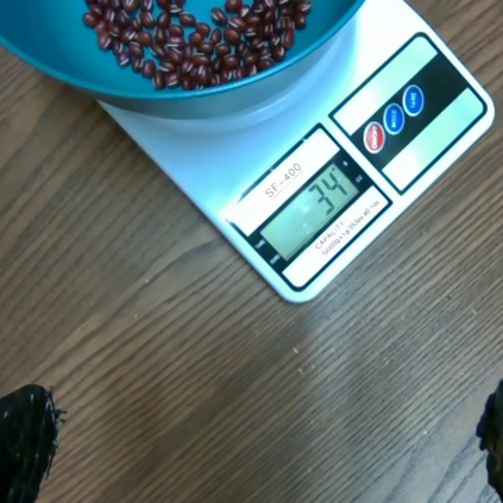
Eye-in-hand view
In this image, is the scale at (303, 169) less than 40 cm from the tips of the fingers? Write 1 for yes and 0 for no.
1
